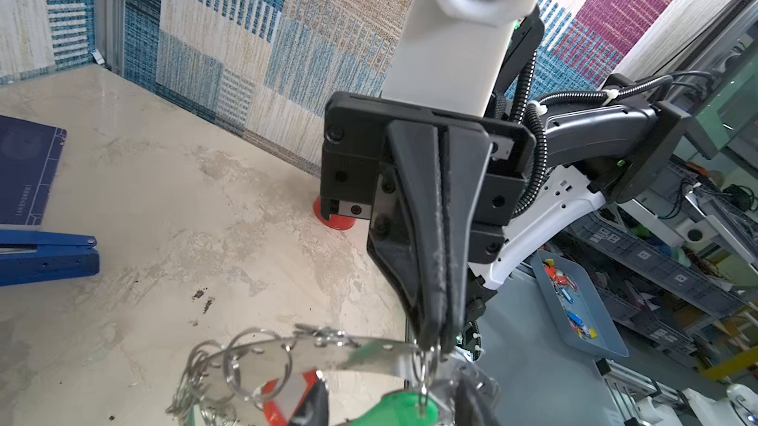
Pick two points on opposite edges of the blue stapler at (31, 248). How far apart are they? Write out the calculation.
Real size ~ 5.0 cm
Edge pixels: (31, 231), (31, 281)
Apparent size = 281 - 231 = 50 px
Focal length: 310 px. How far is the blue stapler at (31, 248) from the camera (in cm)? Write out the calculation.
Distance = focal length * real size / apparent size = 310 * 5.0 / 50 = 31.0 cm
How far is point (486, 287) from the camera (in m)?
0.46
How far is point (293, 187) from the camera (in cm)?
64.7
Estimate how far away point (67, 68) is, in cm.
59.0
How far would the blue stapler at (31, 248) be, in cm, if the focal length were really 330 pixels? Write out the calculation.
Distance = focal length * real size / apparent size = 330 * 5.0 / 50 = 33.0 cm
